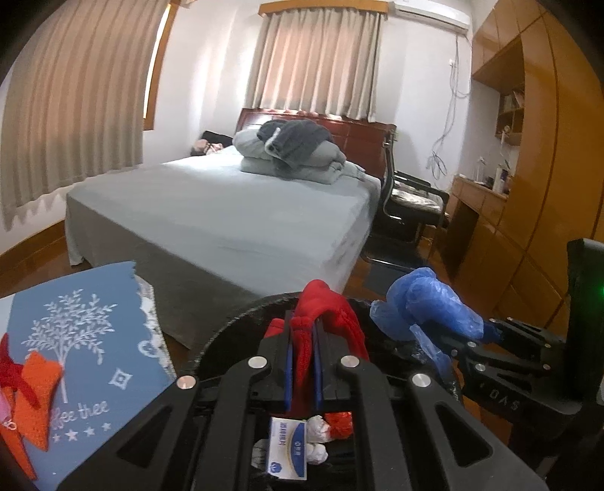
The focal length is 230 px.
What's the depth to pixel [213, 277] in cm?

51.5 cm.

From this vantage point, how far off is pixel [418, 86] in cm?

I'd estimate 163.2 cm.

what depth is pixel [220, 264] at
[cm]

I'd estimate 52.9 cm.

